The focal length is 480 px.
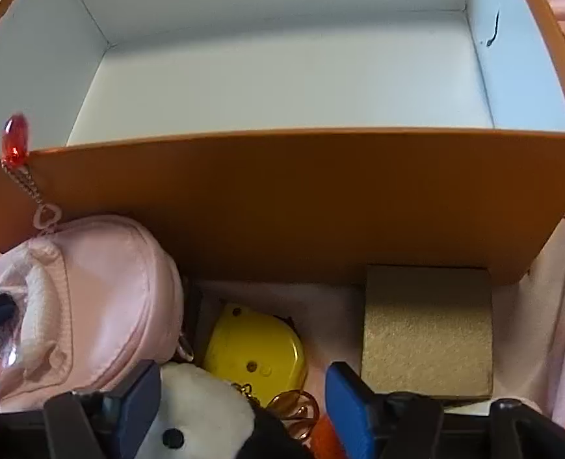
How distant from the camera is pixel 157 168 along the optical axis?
16.9 cm

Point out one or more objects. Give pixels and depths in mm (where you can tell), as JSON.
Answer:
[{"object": "orange trinket", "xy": [327, 443]}, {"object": "white plush toy", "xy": [200, 423], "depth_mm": 155}, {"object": "gold glitter box", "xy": [428, 332], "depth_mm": 199}, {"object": "pouch", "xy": [96, 298], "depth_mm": 177}, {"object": "orange box", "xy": [252, 201], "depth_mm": 183}]

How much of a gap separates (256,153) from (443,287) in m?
0.107

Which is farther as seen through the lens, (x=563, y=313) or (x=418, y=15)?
(x=418, y=15)

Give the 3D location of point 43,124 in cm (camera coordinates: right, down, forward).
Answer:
(-16.3, -7.5, 30.2)

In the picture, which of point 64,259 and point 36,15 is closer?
point 64,259

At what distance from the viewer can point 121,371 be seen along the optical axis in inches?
6.30

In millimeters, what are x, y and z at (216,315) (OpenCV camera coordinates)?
(-34, 45, 249)

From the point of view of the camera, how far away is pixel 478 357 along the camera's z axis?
19.1 centimetres

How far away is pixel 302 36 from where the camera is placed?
335 millimetres

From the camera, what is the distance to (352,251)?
0.211 meters

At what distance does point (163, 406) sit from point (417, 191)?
115 mm

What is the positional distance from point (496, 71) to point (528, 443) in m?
0.230

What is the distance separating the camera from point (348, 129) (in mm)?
142

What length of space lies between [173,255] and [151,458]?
0.109 meters

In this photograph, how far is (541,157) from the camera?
13.8 centimetres

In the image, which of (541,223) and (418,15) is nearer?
(541,223)

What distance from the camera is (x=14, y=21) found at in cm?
26.3
